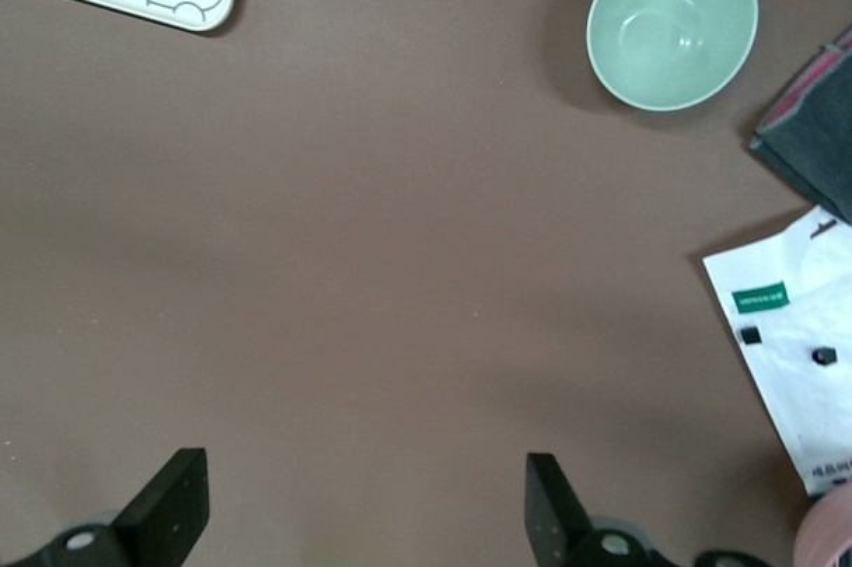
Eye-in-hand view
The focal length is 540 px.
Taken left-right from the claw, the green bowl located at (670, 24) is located 226 mm right.
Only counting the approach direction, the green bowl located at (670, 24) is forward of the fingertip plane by 296 mm.
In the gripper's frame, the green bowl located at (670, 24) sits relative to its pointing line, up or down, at 224 mm up.
